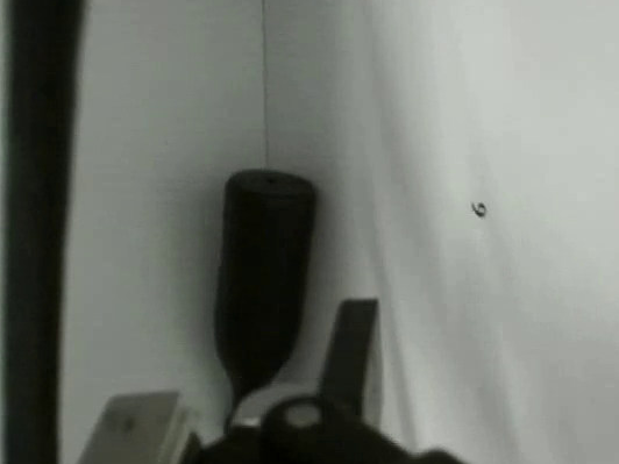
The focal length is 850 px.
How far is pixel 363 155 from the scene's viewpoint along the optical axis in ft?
0.990

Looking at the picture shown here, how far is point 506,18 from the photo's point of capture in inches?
9.02

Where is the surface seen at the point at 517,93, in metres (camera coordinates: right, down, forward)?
(0.057, -0.038, 0.228)

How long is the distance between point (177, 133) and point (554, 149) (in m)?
0.172

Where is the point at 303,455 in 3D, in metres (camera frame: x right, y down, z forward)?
(-0.001, 0.028, 0.108)

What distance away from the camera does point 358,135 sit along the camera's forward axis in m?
0.303

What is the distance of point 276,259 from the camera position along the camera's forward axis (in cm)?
33.1

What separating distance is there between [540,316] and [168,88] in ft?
0.588

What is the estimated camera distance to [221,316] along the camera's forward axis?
0.350m

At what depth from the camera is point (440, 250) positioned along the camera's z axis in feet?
0.877

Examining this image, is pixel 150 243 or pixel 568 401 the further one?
pixel 150 243

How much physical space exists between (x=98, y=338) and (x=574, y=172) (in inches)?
7.94

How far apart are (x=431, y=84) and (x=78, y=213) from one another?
14.4cm

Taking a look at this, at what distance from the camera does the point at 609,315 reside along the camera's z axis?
0.206 meters

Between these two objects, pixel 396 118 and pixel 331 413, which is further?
pixel 396 118

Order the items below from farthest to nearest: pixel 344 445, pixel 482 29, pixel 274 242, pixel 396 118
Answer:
pixel 274 242 > pixel 396 118 > pixel 482 29 > pixel 344 445

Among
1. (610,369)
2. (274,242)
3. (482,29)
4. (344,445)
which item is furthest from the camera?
(274,242)

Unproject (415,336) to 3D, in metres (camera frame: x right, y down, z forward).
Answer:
(0.036, 0.035, 0.284)

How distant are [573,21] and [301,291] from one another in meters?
0.171

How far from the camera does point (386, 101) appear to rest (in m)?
0.285

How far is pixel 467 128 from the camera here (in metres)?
0.249

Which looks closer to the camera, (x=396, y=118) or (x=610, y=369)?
(x=610, y=369)

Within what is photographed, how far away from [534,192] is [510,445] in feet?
0.254
